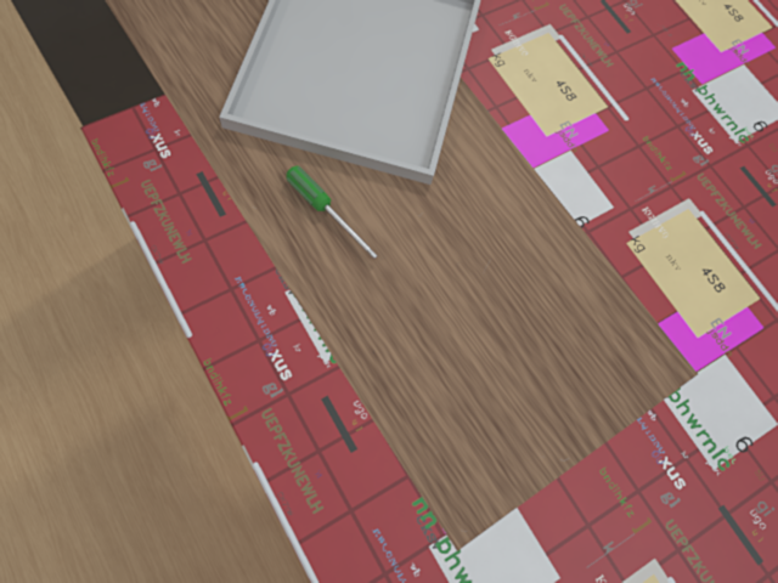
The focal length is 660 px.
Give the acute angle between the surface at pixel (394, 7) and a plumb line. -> About 90°.
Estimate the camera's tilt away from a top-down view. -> About 22°.
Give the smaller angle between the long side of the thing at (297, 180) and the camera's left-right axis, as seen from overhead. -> About 47°.
